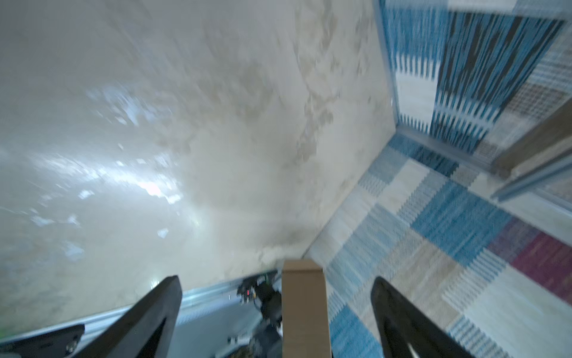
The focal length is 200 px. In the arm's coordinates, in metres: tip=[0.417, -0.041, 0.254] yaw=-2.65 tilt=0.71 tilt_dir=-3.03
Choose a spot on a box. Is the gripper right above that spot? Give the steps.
Box: at (304, 309)
Spot straight below the gripper: (143, 107)
Gap right in the picture ≈ 0.051 m
Gap up in the picture ≈ -0.152 m
Picture right, in the arm's axes = (cos(yaw), sin(yaw)) = (cos(-2.65), sin(-2.65)) = (-0.882, -0.472)
Picture up, in the arm's axes = (-sin(yaw), cos(yaw)) = (0.472, -0.882)
Move = gap right * picture right + gap up * picture up = 0.051 * (-0.882, -0.472) + (-0.152) * (0.472, -0.882) = (-0.117, 0.110) m
New position = tip + move = (0.417, -0.041) + (-0.117, 0.110) = (0.300, 0.069) m
Distance to move = sqrt((-0.117)^2 + 0.110^2) = 0.161 m
Lined up (within 0.02 m)? 0.161 >= 0.02, so no
